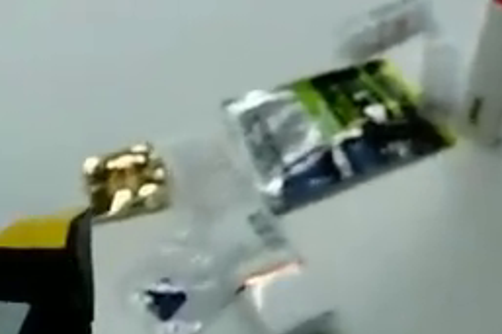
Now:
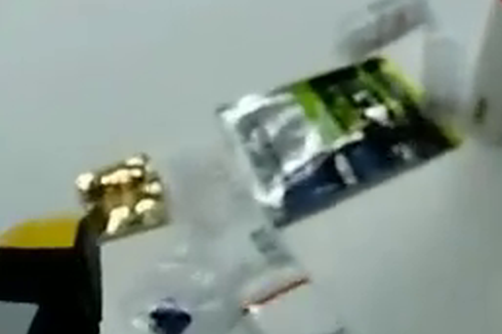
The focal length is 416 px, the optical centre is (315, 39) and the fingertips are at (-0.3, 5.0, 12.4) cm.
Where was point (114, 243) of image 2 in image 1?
[116, 223]
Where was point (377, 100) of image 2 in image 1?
[377, 100]
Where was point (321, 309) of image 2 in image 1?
[313, 292]
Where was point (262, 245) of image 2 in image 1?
[259, 227]
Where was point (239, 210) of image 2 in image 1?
[239, 195]
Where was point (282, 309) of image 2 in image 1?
[275, 290]
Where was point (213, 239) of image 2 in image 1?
[213, 222]
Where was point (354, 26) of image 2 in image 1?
[355, 30]
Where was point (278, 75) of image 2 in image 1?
[280, 74]
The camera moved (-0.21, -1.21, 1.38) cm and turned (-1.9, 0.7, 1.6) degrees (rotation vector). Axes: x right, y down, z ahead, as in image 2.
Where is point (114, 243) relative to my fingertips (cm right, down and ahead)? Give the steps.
Match in image 1: (116, 223)
Lens distortion: too large to triangulate
Depth: about 22.3 cm
Right of the camera: about -13.1 cm
Down from the camera: about 13.2 cm
From the fingertips = (right, down, depth) - fingertips = (-13.1, 13.2, 22.3) - (-0.3, 5.0, 12.4) = (-12.8, 8.2, 9.9) cm
Between the fingers? no
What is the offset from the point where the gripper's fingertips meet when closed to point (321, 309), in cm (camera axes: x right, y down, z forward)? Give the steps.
Match in image 1: (313, 292)
Lens distortion: too large to triangulate
Depth: about 17.5 cm
Right of the camera: about 0.3 cm
Down from the camera: about 13.4 cm
From the fingertips = (right, down, depth) - fingertips = (0.3, 13.4, 17.5) - (-0.3, 5.0, 12.4) = (0.6, 8.4, 5.1) cm
Between the fingers? no
